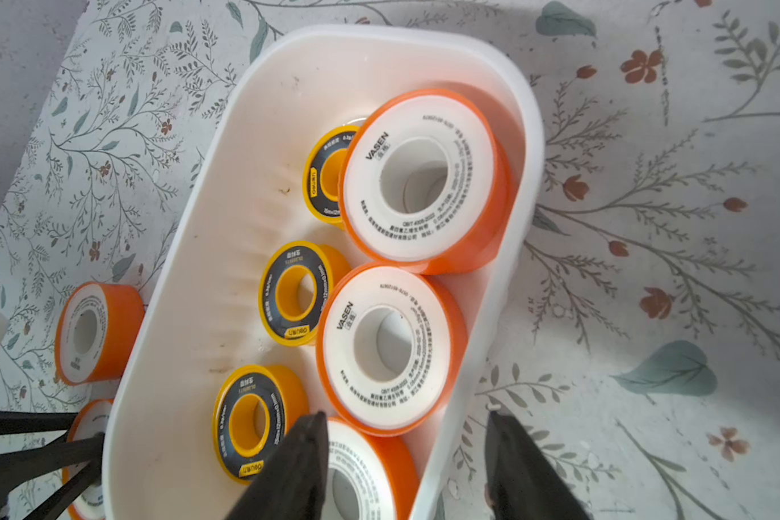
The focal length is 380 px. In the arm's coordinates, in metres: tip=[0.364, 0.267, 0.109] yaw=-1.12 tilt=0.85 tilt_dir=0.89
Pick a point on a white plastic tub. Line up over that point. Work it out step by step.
White plastic tub: pixel (194, 254)
Spot straight below the gripper: (448, 418)
Gap right in the image: about -0.141 m
Gap up in the image: about 0.062 m
Image right, in the arm's axes = (cos(yaw), sin(yaw)) = (cos(-1.12), sin(-1.12)) = (0.436, -0.900)
Image up, in the arm's axes = (-sin(yaw), cos(yaw)) = (0.900, 0.436)
Move = gap right * image right + gap up * image up = -0.141 * (0.436, -0.900) + 0.062 * (0.900, 0.436) = (-0.006, 0.154) m
New position = tip + move = (0.364, 0.267) + (-0.006, 0.154) = (0.358, 0.421) m
Distance to move = sqrt((-0.006)^2 + 0.154^2) = 0.154 m
Lined up already (within 0.02 m)? 0.154 >= 0.02, so no
